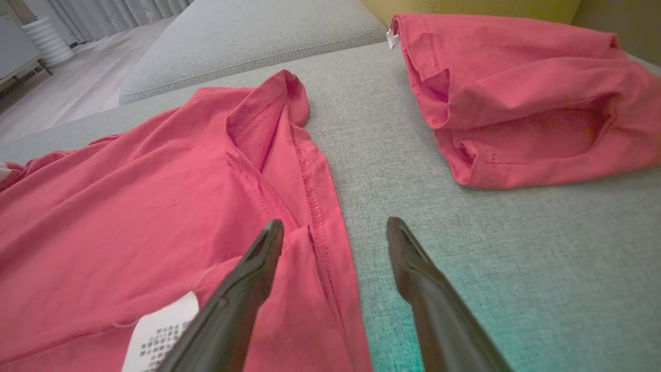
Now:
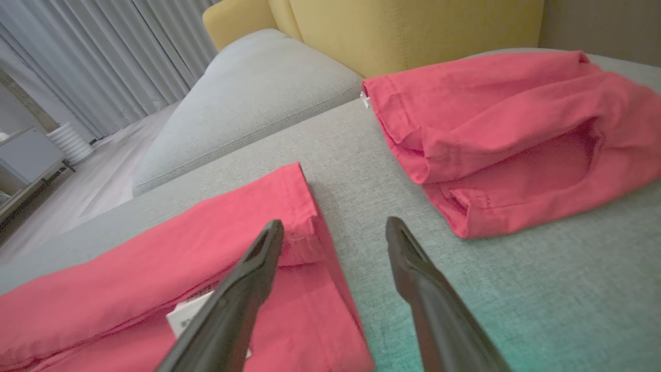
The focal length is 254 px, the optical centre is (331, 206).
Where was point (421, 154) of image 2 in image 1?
[444, 98]
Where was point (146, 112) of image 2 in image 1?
[137, 22]
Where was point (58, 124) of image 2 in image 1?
[35, 16]
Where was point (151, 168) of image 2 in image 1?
[141, 78]
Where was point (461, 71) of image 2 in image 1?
[497, 26]
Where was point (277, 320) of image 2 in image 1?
hidden
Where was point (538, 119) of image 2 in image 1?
[562, 84]
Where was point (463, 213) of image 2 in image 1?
[469, 163]
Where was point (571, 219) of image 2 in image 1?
[564, 187]
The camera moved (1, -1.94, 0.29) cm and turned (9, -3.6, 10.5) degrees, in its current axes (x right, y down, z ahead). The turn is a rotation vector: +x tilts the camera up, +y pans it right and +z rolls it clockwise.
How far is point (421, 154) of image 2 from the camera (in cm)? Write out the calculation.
Same point in image 1: (444, 98)
Lens distortion: small
Corrected for the turn = (444, 98) rotated by (-9, 3.6, -10.5) degrees = (439, 121)
Shift in y = 121 - 154 = -33 px
Pixels from centre = 121 - 206 = -85 px
Depth = (focal length * move down - pixels from centre * move ahead) / shift = (254 * (-1.94) - (-85) * 0.29) / (-33) = (-492.76 - (-24.65)) / (-33) = -468.11 / (-33) = 14.2 cm
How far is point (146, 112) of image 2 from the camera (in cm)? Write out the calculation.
Same point in image 1: (137, 22)
Lens distortion: too large to triangulate
Estimated depth: about 316.9 cm
